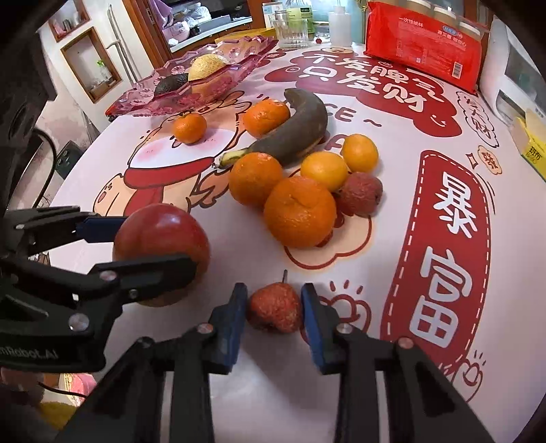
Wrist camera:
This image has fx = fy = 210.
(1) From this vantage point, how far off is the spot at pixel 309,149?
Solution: Close to 16.9 centimetres.
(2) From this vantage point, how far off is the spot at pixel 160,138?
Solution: Close to 24.2 centimetres.
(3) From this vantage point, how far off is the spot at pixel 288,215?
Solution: Close to 11.7 centimetres.
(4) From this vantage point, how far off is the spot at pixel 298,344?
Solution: Close to 11.6 centimetres.
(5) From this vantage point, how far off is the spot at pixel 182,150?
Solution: Close to 21.6 centimetres.
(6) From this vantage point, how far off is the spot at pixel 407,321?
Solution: Close to 10.8 centimetres.
